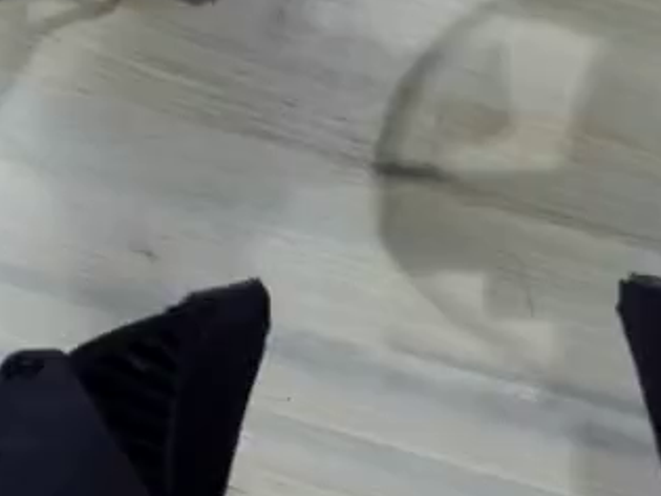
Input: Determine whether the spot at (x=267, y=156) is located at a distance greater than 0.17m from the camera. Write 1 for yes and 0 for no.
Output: 1
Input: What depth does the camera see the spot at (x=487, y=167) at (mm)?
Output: Approximately 371mm.
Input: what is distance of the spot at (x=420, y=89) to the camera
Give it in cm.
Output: Roughly 36.8cm from the viewpoint.
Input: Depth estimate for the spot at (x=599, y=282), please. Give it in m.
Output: Depth: 0.373m.
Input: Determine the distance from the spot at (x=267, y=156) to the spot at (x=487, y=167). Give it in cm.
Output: Approximately 11.0cm.
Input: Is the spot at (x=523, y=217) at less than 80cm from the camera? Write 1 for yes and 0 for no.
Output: 1
